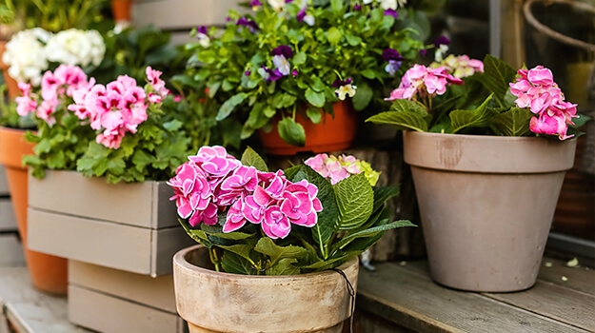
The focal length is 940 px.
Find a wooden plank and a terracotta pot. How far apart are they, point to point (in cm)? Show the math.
Wooden plank: at (105, 200), depth ≈ 128.8 cm
Terracotta pot: at (485, 205), depth ≈ 120.6 cm
Gap across the image ≈ 50.6 cm
Depth gap = 128.8 - 120.6 = 8.2 cm
Straight-line distance = √(gap across the image² + depth gap²) = √(50.6² + 8.2²) = 51.3 cm
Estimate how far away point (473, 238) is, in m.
1.223
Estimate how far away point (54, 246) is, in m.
1.355
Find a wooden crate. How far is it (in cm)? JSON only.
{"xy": [106, 223], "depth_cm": 129.1}
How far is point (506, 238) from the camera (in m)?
1.214
